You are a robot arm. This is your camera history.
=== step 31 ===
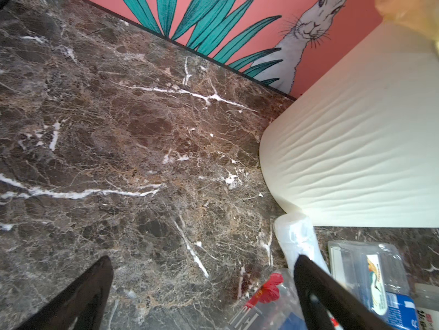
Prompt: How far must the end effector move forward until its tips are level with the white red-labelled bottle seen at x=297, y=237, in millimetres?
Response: Roughly 129 mm.

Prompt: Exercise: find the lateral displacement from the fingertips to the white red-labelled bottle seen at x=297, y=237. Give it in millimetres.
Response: 137 mm right.

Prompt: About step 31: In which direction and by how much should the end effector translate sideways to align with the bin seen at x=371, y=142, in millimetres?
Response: 176 mm right.

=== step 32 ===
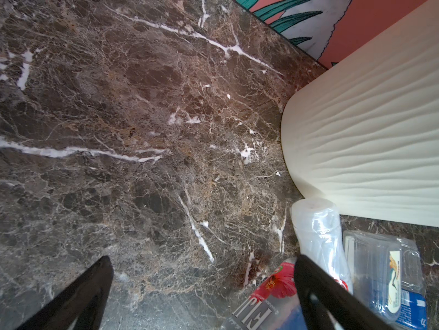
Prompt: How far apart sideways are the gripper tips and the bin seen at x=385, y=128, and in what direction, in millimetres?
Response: 179 mm right.

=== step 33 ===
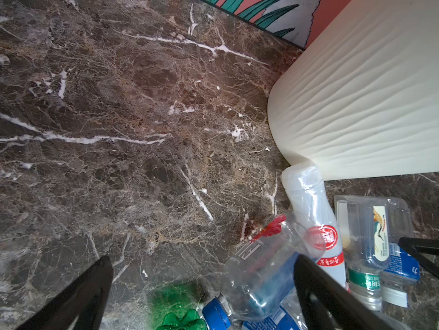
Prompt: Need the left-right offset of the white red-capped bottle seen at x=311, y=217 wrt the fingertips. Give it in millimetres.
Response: 162 mm right.

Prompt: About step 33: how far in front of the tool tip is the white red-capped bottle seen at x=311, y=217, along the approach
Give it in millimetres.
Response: Roughly 146 mm.

